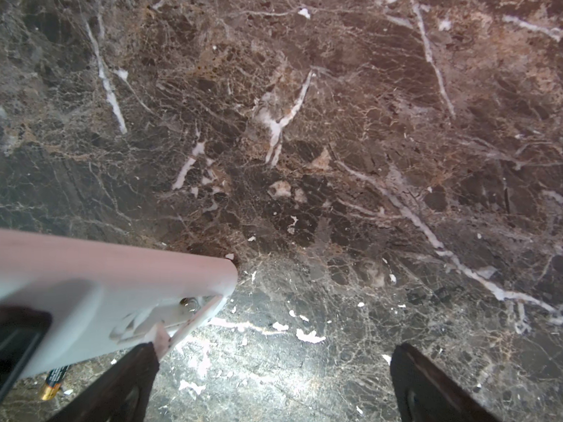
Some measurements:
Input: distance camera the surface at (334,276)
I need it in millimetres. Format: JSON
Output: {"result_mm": 177}
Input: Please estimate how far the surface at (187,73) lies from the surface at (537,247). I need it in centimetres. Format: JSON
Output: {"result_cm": 27.8}
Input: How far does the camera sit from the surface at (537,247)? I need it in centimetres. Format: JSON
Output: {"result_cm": 17.8}
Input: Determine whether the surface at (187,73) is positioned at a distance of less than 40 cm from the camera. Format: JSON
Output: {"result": true}
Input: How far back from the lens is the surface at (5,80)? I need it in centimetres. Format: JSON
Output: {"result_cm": 18.1}
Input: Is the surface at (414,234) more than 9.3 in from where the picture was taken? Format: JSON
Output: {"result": false}
